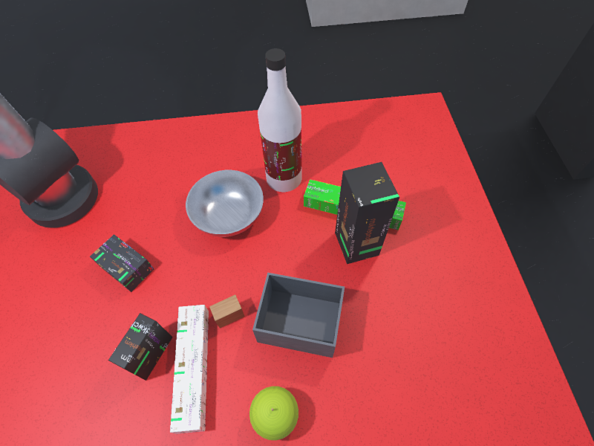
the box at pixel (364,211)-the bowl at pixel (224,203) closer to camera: the box
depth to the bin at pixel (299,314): 0.70 metres
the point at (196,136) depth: 0.93 metres
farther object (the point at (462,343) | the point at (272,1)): the point at (272,1)
